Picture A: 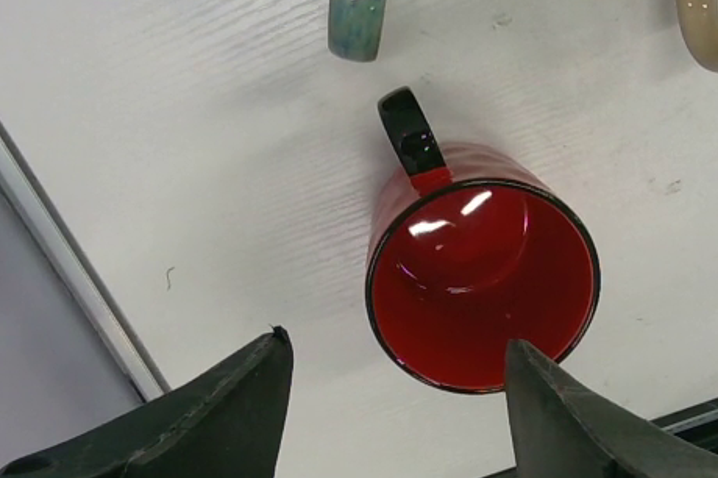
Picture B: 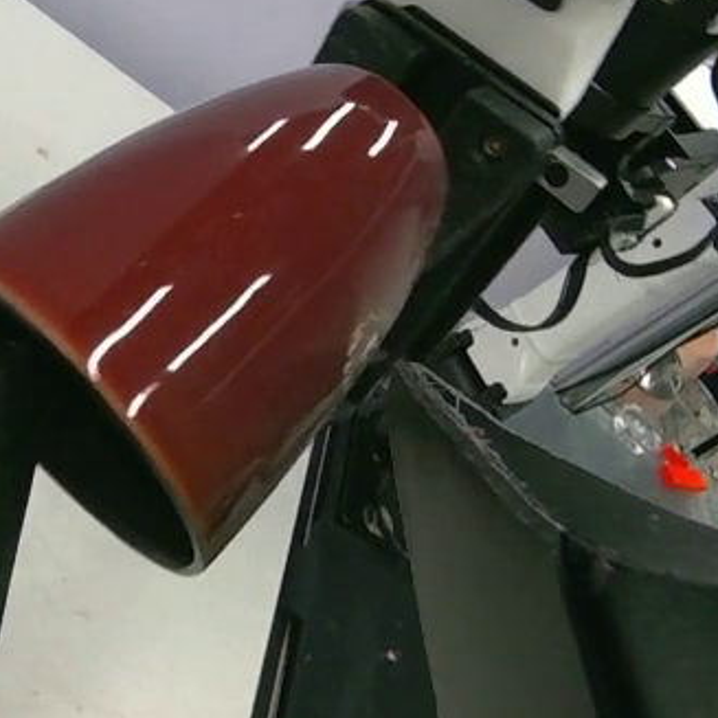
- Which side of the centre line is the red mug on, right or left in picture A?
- right
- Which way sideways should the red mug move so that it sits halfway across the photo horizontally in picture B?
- right
